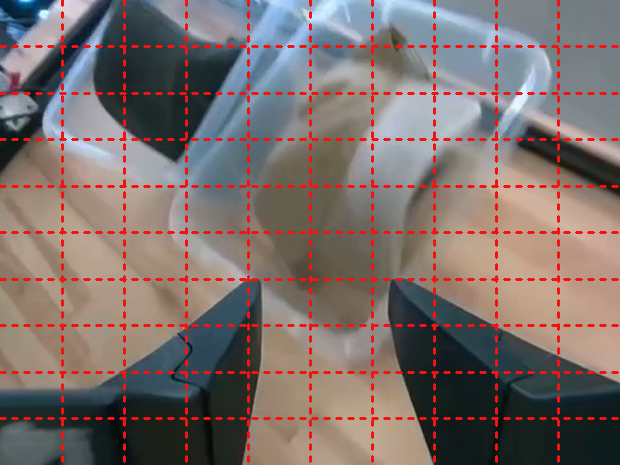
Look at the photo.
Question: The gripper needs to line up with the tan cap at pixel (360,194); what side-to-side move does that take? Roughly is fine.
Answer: Right by 3 cm

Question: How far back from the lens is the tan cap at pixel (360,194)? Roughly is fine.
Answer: 28 cm

